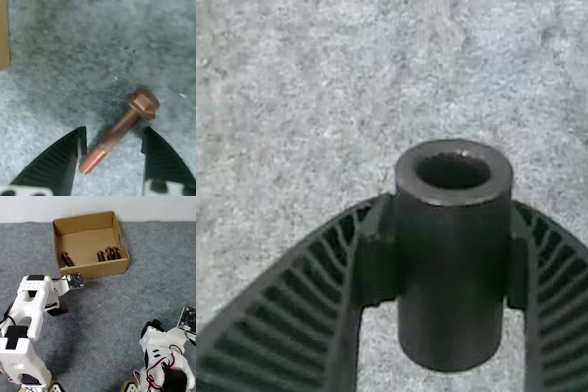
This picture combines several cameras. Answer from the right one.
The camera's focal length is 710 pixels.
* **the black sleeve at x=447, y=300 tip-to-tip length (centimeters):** 4.2
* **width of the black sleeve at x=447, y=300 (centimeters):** 2.0
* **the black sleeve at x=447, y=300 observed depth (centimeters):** 12.1
